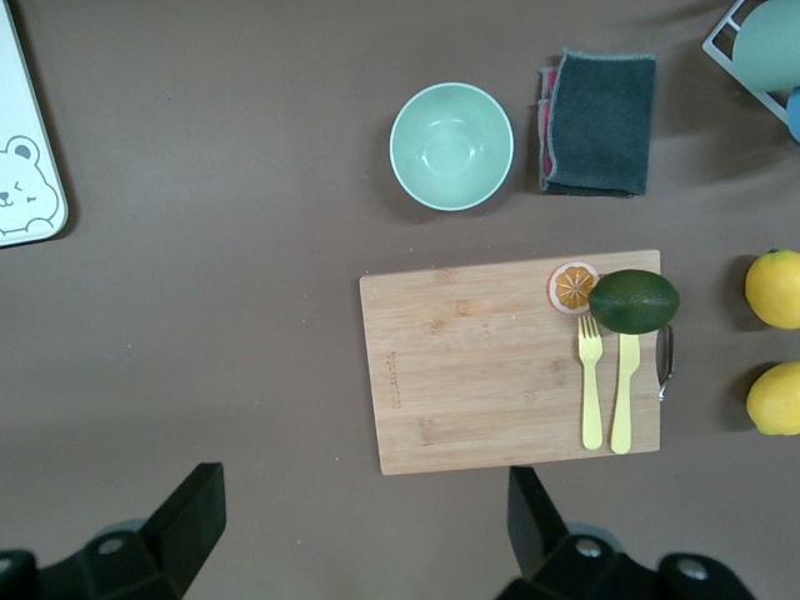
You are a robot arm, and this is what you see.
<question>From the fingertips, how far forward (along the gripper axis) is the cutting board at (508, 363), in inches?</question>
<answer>About 15.0 in.</answer>
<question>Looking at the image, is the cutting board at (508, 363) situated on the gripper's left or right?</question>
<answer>Right.</answer>
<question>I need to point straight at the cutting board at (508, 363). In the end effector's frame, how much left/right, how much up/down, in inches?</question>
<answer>Right 5.3 in, down 2.1 in.</answer>
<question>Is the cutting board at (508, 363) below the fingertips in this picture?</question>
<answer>No.</answer>
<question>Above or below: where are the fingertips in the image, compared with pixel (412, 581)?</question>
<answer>Above.</answer>
